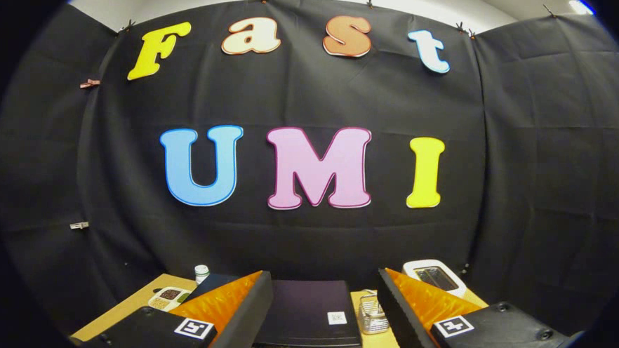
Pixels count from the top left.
Pixel x=194, y=201 has a depth from the camera of seventy-eight centimetres.
The estimated distance from pixel x=300, y=206 to the dark toaster oven at x=304, y=333 is fifty-four centimetres.
The range from the camera to pixel x=158, y=139 is seventy-six centimetres.
Looking through the camera, the dark toaster oven at x=304, y=333 is about twenty-seven centimetres away.
distance from pixel x=158, y=139 to pixel x=411, y=48 is roughly one hundred eighteen centimetres
